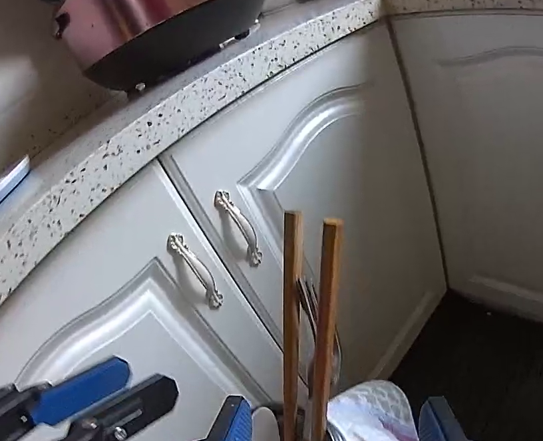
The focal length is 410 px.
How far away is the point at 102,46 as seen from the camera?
0.487 meters

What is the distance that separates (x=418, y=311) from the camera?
2.781 ft

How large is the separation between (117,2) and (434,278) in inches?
32.23

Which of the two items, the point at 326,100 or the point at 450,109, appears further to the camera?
the point at 450,109

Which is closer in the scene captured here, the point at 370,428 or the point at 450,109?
the point at 370,428

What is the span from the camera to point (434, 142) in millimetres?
707

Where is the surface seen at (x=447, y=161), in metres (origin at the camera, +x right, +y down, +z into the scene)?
(0.320, -0.120, 0.712)

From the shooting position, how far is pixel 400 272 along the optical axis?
765 mm

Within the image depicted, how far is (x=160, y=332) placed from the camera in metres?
0.430

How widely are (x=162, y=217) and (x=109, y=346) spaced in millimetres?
142

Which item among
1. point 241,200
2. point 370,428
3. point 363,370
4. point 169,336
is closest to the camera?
point 370,428

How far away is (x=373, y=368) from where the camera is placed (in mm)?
760

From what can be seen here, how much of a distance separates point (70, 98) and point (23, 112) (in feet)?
0.326

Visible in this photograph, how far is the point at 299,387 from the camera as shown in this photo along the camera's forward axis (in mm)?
216

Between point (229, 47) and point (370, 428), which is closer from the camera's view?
point (370, 428)

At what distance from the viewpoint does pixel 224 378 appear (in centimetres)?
49.9

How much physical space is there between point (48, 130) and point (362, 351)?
2.443ft

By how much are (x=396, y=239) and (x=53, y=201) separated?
1.933 ft

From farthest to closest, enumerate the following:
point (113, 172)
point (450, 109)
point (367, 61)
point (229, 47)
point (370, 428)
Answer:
point (450, 109)
point (367, 61)
point (229, 47)
point (113, 172)
point (370, 428)

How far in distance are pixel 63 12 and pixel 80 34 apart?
0.151 ft

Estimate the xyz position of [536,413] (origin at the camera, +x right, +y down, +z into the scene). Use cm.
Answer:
(53.3, 37.2, 63.4)

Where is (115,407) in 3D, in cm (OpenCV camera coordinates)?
(-6.6, 7.2, 14.7)

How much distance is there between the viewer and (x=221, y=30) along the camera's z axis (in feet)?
1.627
